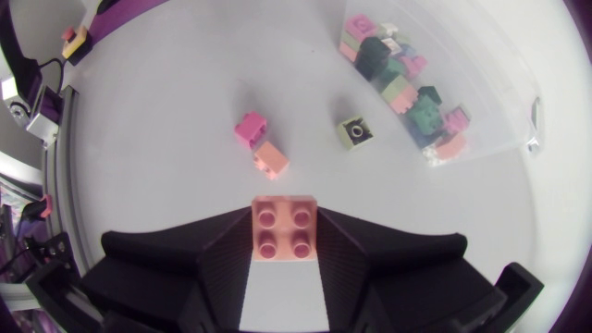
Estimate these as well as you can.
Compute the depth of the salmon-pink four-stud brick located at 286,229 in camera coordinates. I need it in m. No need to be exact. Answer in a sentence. The salmon-pink four-stud brick located at 286,229 sits 0.09 meters from the camera.
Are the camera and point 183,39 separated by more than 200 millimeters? Yes.
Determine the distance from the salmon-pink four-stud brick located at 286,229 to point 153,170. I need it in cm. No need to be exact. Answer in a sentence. The distance of the salmon-pink four-stud brick located at 286,229 from point 153,170 is about 21 centimeters.
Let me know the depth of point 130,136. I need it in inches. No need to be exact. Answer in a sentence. The estimated depth of point 130,136 from the camera is 9 inches.
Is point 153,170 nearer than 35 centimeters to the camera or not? Yes.
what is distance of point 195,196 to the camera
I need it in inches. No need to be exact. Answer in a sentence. Point 195,196 appears at a camera distance of 9 inches.
